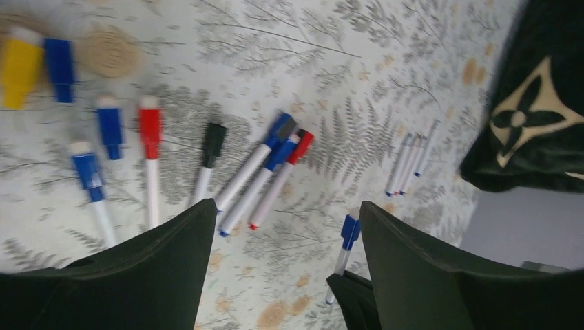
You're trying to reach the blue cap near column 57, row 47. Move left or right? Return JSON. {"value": "left"}
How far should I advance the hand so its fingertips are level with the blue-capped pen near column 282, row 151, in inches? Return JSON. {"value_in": 3.9}
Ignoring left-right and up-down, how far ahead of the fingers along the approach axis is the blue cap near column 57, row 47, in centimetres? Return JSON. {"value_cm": 6.4}
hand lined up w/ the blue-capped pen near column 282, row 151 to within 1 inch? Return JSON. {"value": false}
